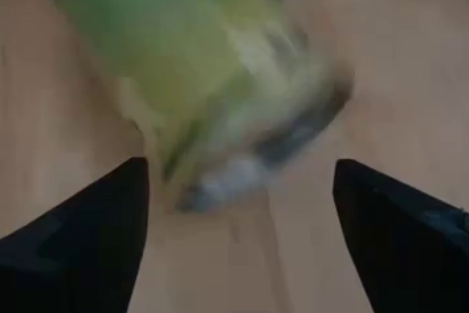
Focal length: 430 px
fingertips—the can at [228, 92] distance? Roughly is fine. 1 inch
